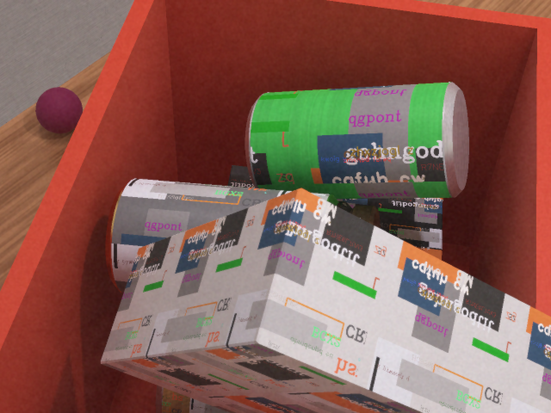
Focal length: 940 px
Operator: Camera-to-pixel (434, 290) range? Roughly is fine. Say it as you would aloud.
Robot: Fifteen inches.
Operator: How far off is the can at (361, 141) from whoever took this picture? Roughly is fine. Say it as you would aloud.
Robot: Twenty-one inches.
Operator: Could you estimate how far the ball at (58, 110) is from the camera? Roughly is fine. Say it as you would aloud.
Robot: Thirty-one inches.
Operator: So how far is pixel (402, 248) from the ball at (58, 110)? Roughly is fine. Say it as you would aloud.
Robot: Nineteen inches.
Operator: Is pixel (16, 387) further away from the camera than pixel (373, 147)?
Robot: No.
